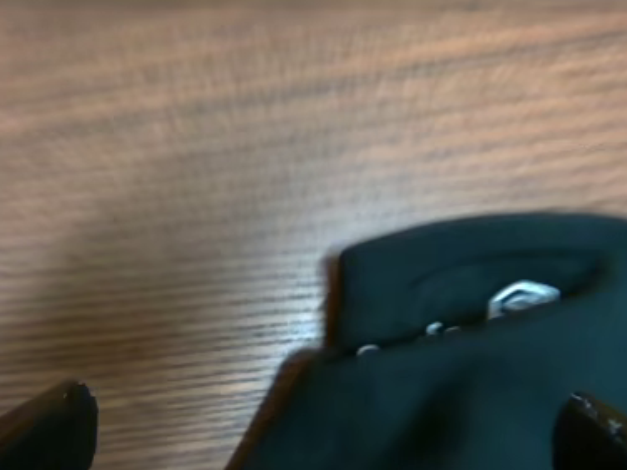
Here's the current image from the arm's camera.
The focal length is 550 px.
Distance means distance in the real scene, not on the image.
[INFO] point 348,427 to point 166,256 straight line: 70mm
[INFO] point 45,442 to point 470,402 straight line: 111mm
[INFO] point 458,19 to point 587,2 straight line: 49mm
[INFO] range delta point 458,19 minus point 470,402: 31mm
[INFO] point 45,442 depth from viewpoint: 81mm
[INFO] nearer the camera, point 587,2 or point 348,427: point 348,427
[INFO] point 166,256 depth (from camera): 157mm
